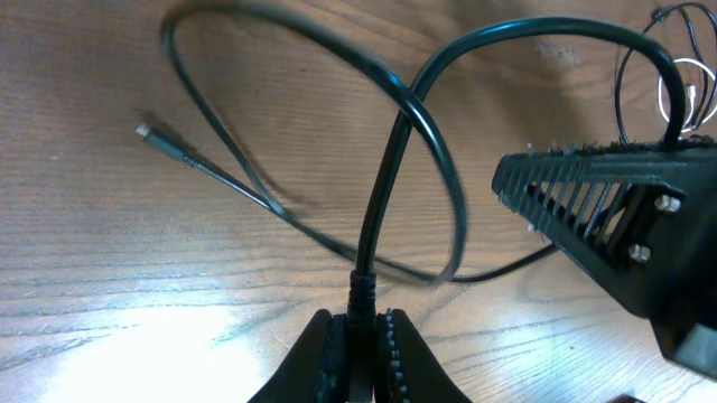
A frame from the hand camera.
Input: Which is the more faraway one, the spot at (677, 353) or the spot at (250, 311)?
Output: spot at (250, 311)
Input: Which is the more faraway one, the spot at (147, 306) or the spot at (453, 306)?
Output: spot at (453, 306)
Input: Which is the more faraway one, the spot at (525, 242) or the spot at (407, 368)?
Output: spot at (525, 242)
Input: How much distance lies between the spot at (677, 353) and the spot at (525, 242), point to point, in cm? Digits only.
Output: 27.1
